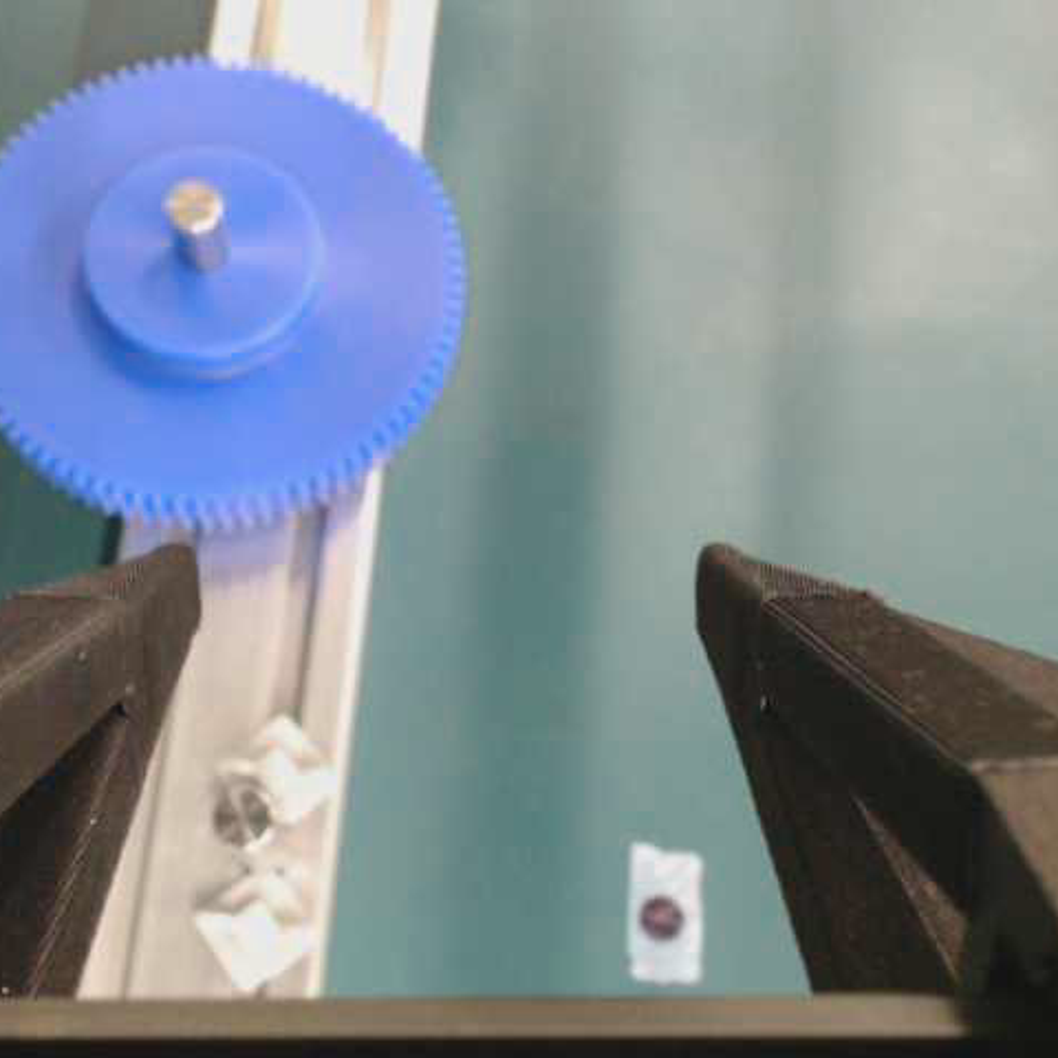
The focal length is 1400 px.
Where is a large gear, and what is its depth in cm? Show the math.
Pixel: (217, 397)
Endpoints: (166, 521), (243, 69)
Size in the image = sqrt((243 - 166)**2 + (521 - 69)**2) = 459 px
Real size ~ 11.5 cm
Distance from the camera = focal length * real size / size in the image = 1400 * 11.5 / 459 = 35.1 cm
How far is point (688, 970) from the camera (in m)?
0.353
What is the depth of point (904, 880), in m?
0.129
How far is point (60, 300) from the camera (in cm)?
33.4
